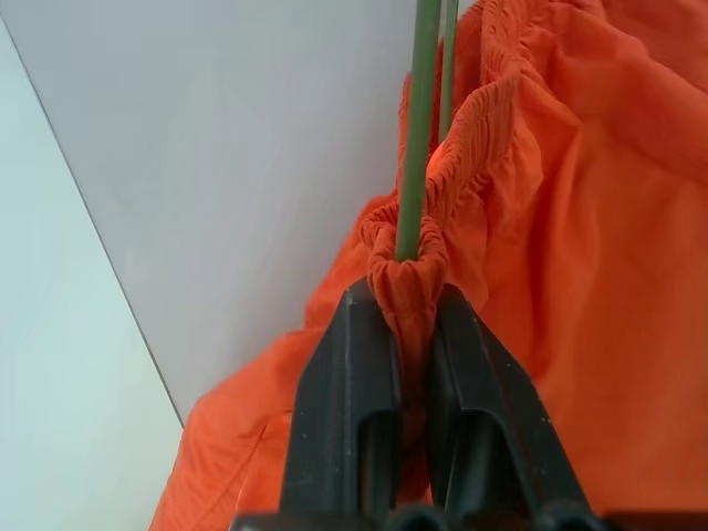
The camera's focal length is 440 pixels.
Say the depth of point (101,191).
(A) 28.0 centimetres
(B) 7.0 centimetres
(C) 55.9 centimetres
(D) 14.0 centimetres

A

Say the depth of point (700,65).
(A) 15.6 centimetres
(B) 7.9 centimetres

A

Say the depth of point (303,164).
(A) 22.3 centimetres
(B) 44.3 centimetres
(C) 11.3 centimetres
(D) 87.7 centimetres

A

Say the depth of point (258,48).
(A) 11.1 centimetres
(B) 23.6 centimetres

B

